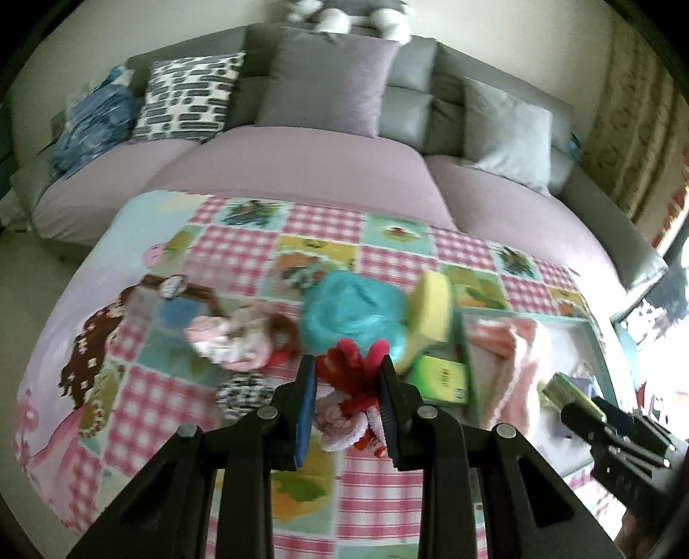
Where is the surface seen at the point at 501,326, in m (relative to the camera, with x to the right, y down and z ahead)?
(0.203, 0.039, 0.293)

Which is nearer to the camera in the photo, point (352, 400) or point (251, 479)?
point (251, 479)

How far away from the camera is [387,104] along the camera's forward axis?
769 millimetres

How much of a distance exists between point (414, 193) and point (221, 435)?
22.94 inches

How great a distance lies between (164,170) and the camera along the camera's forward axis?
1.745ft

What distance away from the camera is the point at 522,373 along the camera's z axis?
22.9cm

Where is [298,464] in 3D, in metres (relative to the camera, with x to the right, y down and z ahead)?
(-0.013, 0.049, 0.065)

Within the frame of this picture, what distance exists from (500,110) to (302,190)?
2.634 feet

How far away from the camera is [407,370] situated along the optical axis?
10.00 inches

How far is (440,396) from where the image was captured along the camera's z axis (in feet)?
0.77

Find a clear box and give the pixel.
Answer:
[172, 301]

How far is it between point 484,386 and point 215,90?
1.11m

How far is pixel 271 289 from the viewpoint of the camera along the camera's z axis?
0.32m

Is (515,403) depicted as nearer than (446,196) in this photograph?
Yes

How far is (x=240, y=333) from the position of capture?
9.33 inches

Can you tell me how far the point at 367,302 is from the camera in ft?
0.69

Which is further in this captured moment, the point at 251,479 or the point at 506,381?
the point at 506,381

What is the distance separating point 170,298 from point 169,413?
0.12 meters
